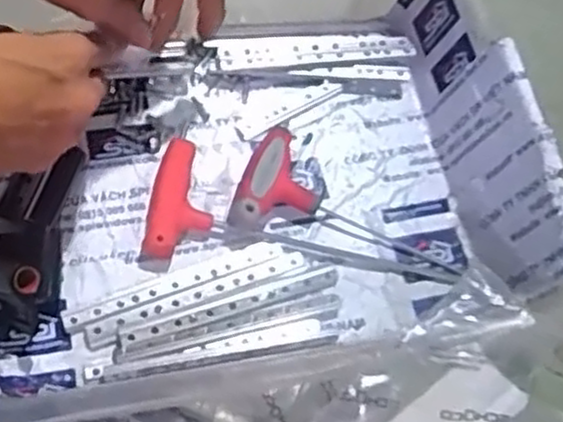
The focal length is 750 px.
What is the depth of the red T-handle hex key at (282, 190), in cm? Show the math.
Opposite edges: (274, 128), (454, 277)
Actual size ≈ 14.7 cm
Size in the image = sqrt((454 - 274)^2 + (277 - 128)^2) = 234 px
Depth = focal length * actual size / size in the image = 750 * 14.7 / 234 = 47.1 cm
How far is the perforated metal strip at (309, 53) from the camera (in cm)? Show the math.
Opposite edges: (212, 57), (413, 45)
Actual size ≈ 13.9 cm
Size in the image = sqrt((413 - 212)^2 + (57 - 45)^2) = 201 px
Depth = focal length * actual size / size in the image = 750 * 13.9 / 201 = 51.9 cm
